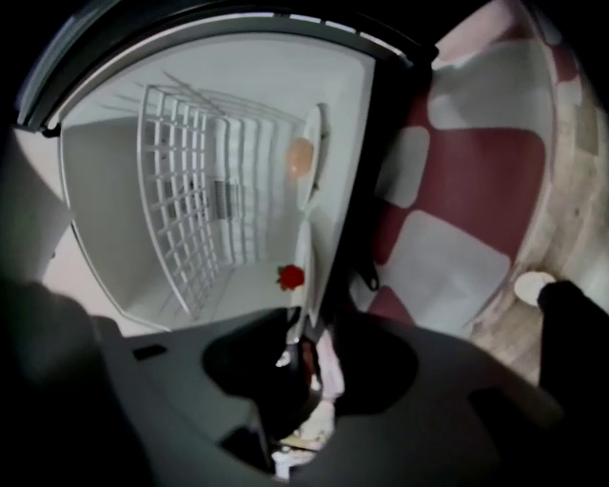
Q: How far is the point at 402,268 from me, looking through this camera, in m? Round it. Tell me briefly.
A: Measured from the camera, the point at 402,268 is 0.11 m away.
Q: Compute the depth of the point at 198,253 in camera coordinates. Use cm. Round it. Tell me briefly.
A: Relative to the camera, the point at 198,253 sits at a depth of 23 cm.
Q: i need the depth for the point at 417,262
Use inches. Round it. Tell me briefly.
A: The estimated depth of the point at 417,262 from the camera is 4 in.
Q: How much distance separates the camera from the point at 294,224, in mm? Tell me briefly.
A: From the lens, the point at 294,224 is about 334 mm away.
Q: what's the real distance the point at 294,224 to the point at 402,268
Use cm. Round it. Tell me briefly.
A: Going straight from the point at 294,224 to the point at 402,268 covers 26 cm.
